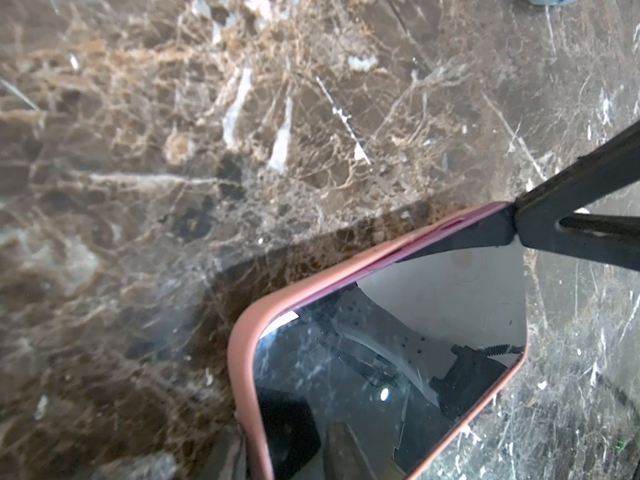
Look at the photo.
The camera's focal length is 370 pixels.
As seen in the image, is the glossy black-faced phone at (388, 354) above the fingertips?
yes
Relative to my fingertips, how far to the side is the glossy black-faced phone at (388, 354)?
3.4 centimeters right
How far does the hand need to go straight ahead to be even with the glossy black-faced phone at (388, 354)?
roughly 2.7 centimeters
